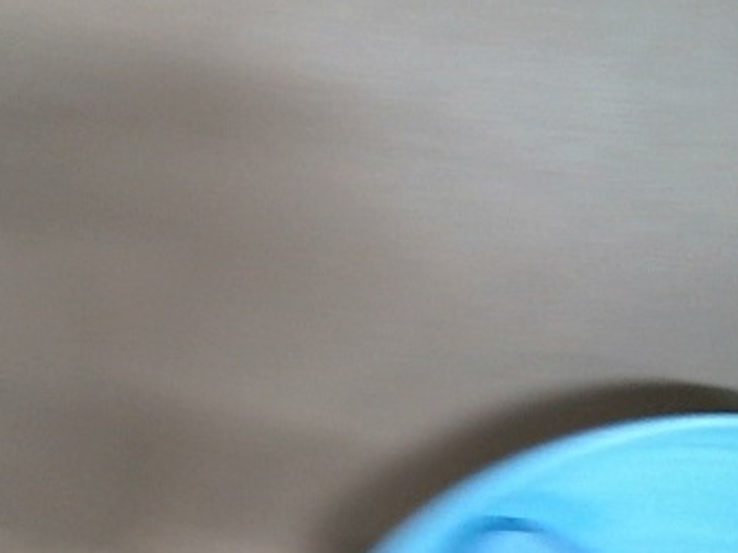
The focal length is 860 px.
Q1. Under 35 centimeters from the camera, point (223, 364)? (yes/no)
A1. Yes

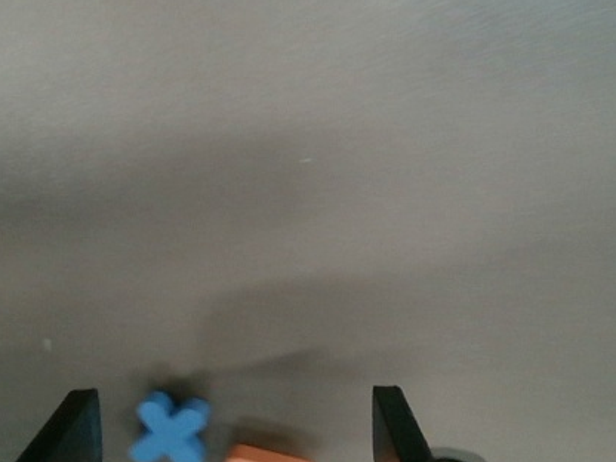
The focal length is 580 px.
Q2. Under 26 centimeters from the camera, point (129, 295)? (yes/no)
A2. Yes

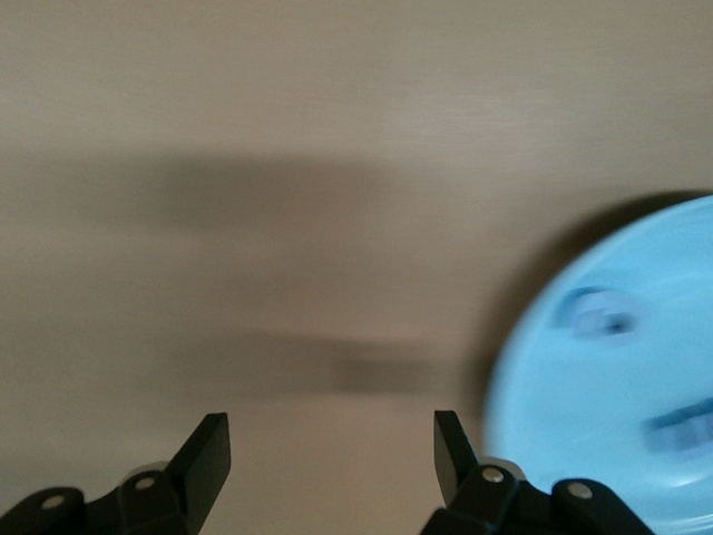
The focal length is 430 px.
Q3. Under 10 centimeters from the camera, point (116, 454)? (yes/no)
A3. No

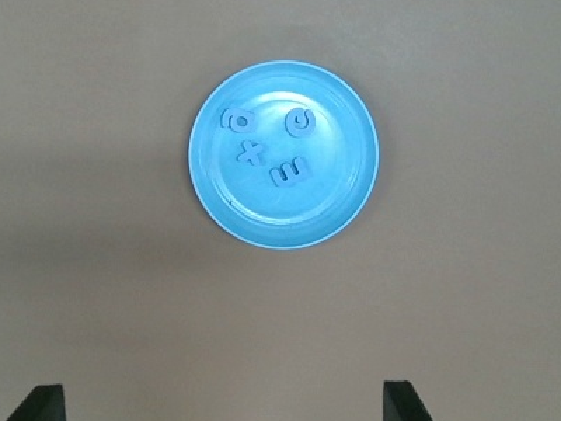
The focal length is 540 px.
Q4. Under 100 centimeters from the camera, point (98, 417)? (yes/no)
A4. Yes

